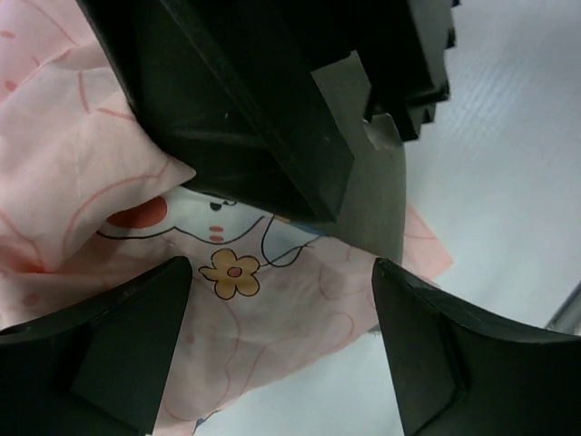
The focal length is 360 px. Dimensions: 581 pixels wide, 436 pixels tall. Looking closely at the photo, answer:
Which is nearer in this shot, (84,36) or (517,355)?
(517,355)

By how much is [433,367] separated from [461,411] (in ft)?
0.04

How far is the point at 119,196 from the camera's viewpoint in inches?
4.20

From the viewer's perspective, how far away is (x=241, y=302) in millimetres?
155

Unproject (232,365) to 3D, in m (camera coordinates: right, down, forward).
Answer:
(-0.027, 0.065, 0.160)

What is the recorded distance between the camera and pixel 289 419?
0.30 metres

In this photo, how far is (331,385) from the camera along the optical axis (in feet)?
0.93

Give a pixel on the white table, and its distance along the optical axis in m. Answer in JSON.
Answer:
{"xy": [507, 127], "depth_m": 0.206}

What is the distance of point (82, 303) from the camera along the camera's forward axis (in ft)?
0.31

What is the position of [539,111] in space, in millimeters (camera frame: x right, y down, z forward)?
(142, -64, 202)

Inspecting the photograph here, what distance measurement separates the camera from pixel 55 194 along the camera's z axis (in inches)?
3.98

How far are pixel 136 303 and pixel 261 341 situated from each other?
0.254 feet

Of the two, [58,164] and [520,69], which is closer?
[58,164]

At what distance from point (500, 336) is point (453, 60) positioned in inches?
7.11

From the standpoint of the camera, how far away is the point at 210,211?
0.13 metres

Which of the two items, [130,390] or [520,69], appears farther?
[520,69]

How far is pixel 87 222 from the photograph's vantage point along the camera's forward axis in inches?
4.21

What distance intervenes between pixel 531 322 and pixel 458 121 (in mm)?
156
